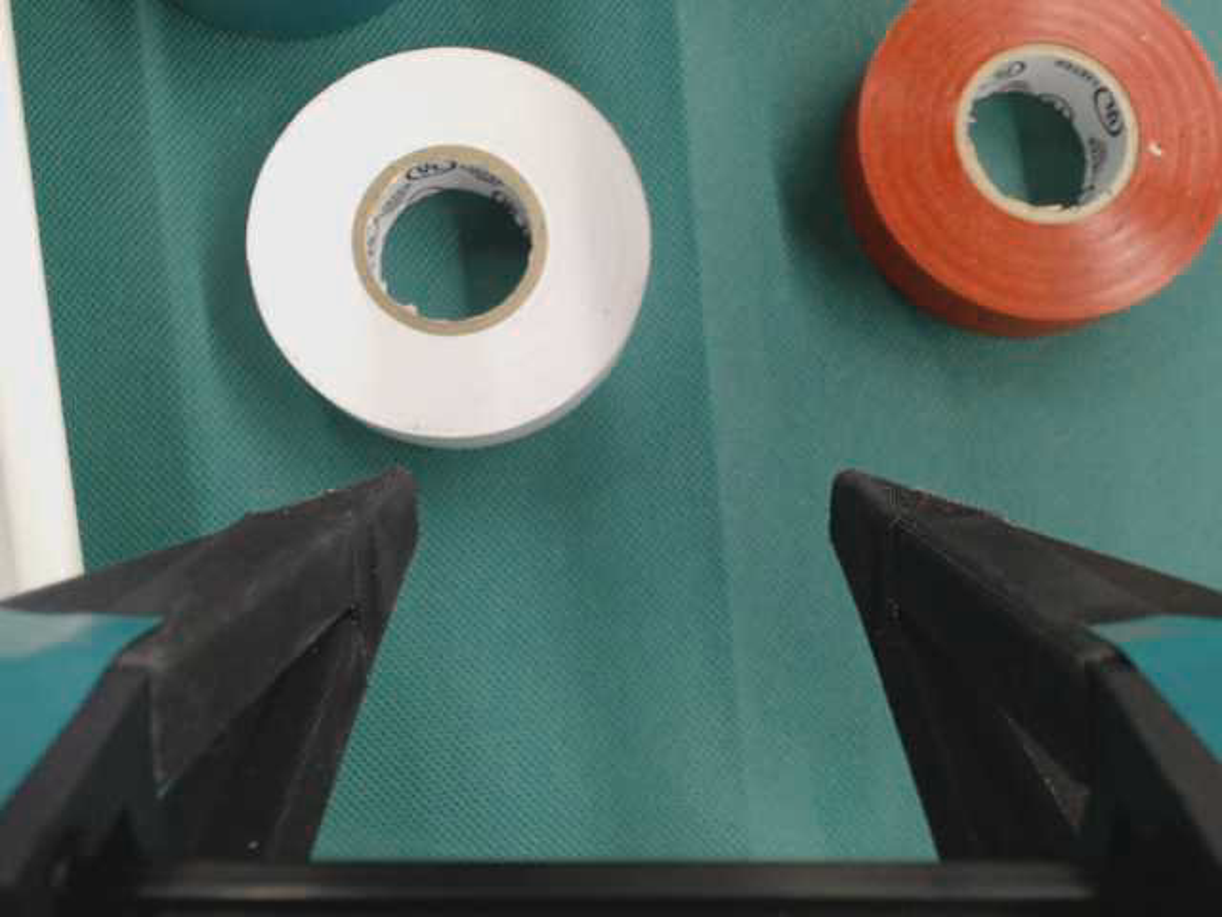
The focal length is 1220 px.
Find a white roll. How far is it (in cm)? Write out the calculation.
Location: (417, 125)
Edge pixels: (310, 104), (593, 387)
Size in the image = √((593 - 310)² + (387 - 104)²) = 400 px
Actual size ≈ 7.6 cm
Distance from the camera = focal length · actual size / size in the image = 1220 · 7.6 / 400 = 23.2 cm
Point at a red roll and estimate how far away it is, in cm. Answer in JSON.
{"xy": [999, 266], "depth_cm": 23.1}
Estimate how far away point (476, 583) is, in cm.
24.0
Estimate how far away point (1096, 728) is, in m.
0.091
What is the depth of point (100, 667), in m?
0.094
